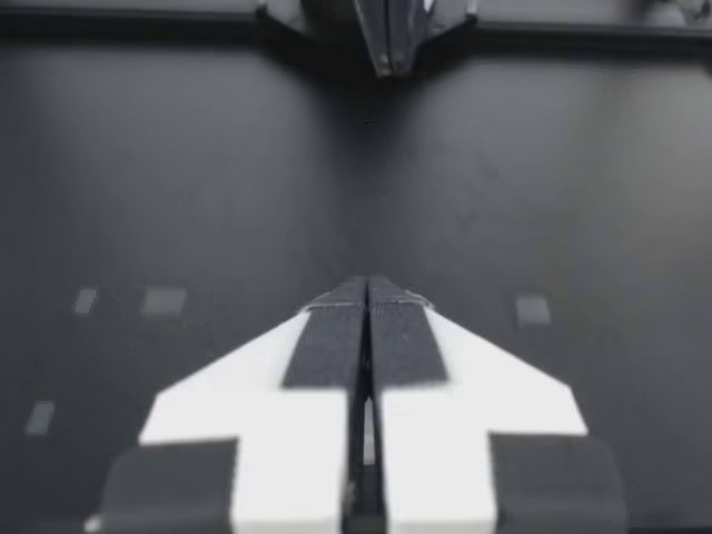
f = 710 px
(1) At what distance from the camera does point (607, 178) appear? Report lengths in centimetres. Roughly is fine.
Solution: around 50 centimetres
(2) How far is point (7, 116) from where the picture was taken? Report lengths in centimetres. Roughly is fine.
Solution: around 54 centimetres
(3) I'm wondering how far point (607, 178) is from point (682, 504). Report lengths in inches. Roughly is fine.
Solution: around 10 inches
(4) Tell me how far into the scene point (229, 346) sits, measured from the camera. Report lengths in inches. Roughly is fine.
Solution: around 15 inches
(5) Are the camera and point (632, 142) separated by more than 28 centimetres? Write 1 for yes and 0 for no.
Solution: 1
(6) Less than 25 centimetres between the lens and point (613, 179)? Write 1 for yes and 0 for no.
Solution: 0
